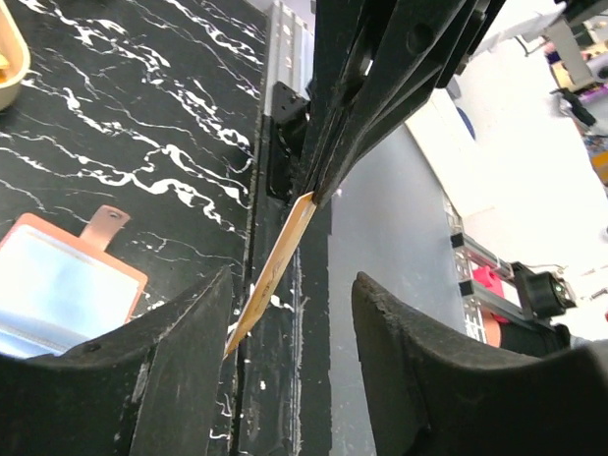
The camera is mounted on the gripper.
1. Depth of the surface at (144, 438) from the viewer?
7.0cm
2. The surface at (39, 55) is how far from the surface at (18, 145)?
9.6cm
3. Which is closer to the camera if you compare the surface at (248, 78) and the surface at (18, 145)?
The surface at (18, 145)
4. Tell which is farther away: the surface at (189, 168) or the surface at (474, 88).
The surface at (474, 88)
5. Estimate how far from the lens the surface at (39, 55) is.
33.0cm
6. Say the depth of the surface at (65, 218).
29.9cm
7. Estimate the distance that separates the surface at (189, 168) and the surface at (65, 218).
13.7cm
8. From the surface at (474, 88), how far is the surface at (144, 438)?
274.6cm
